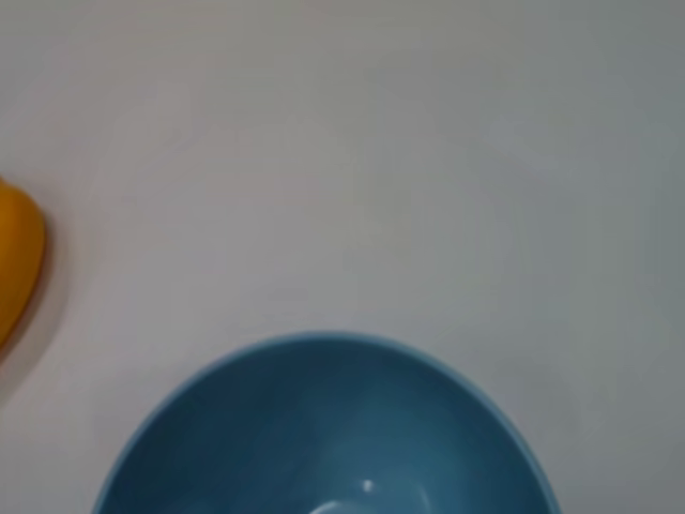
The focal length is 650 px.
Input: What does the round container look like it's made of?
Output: It looks like smooth, glossy plastic or glazed ceramic.
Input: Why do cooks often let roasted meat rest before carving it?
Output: Resting helps the meat hold on to its juices when it is cut.
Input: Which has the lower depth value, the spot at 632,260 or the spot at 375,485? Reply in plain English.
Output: It's the spot at 375,485.
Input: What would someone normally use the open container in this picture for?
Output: It would normally be used for holding or serving food, such as soup or cereal.
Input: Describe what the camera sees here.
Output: A shiny blue bowl sits at the bottom of the view, partly cut off by the edge, on a plain pale surface. At the left edge, part of a rounded yellow-orange object is visible. The rest of the surface looks empty.
